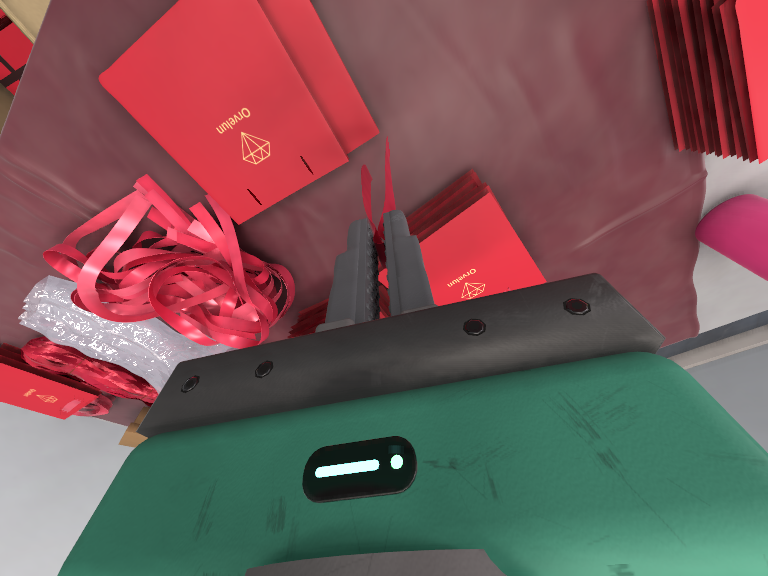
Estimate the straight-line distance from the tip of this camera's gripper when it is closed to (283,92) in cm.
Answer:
18.6

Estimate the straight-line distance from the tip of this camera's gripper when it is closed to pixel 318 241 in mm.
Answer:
220

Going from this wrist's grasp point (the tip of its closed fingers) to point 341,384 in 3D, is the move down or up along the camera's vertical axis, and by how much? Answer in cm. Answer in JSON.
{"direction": "down", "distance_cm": 5.1}

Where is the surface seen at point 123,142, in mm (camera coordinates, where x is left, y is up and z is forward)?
(255, 143, 270)

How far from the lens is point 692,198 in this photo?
336 mm

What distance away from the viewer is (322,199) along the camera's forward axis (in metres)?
0.32

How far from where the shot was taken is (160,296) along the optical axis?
0.36 m

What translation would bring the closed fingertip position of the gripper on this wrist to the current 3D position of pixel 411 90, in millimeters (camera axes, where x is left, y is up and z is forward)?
(-27, 151, 104)

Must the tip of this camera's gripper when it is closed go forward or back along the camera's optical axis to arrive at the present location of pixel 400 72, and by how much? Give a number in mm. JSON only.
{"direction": "forward", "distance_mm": 95}

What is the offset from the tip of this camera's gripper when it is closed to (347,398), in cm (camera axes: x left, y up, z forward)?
(0.5, -5.3, -9.3)

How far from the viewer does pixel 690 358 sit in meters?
1.84

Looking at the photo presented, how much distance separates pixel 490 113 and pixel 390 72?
102 mm

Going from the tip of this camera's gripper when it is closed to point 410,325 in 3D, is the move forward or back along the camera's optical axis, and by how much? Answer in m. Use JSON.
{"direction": "back", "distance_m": 0.085}

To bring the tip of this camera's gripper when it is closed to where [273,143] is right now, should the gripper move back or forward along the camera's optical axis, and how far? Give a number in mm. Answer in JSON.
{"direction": "forward", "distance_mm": 116}

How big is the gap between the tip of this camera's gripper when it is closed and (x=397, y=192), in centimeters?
18.4

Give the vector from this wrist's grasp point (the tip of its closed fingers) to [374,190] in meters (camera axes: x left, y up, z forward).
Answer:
(0.009, 0.080, 0.163)

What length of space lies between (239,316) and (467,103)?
0.36m

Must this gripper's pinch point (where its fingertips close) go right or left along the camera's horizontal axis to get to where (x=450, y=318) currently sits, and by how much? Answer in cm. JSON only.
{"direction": "right", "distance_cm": 1.7}

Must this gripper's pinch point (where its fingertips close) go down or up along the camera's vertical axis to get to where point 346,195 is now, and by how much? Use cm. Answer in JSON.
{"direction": "up", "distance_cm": 7.5}

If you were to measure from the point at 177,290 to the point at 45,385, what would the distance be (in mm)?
374
